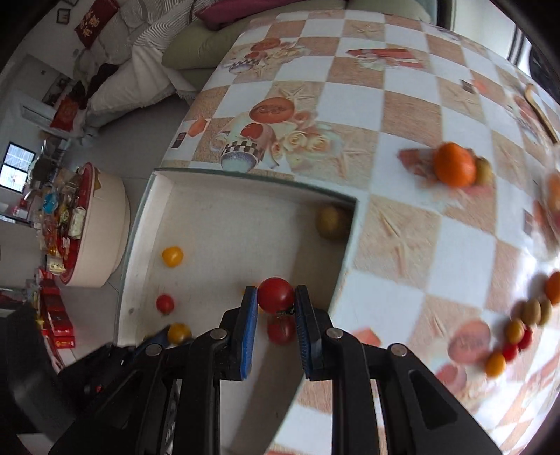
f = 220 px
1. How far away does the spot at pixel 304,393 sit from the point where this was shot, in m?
0.147 meters.
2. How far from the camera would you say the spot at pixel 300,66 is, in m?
0.206 meters or so.
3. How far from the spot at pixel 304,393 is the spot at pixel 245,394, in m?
They're about 0.054 meters apart.
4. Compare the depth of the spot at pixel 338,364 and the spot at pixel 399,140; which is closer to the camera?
The spot at pixel 338,364, by the look of it.
